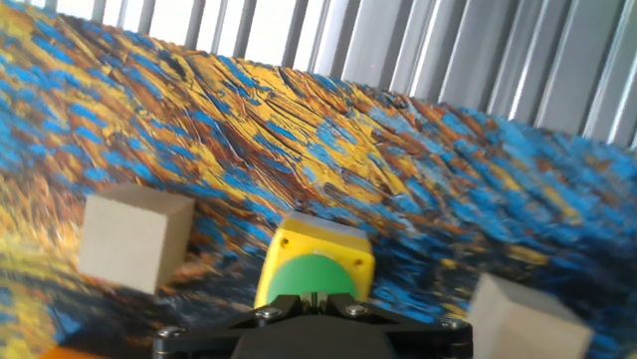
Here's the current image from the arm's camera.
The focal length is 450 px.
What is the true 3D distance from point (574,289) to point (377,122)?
Approx. 209 mm.
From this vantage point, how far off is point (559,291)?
Approx. 367 mm.
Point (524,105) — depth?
Approx. 355 mm.
